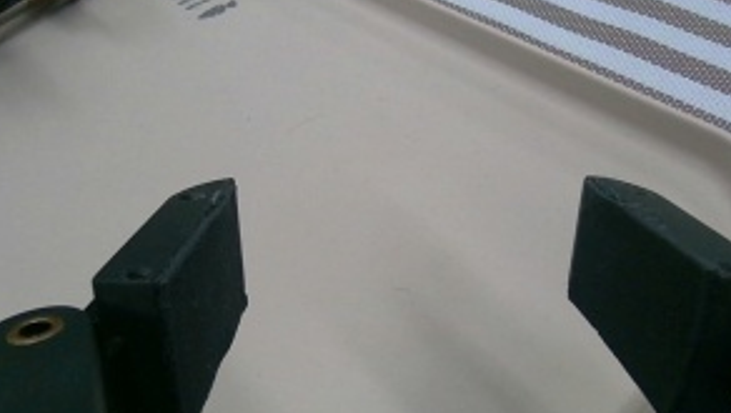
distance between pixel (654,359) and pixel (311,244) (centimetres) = 12
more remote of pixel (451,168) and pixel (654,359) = pixel (451,168)
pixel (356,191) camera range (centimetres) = 19
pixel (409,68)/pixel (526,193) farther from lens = pixel (409,68)
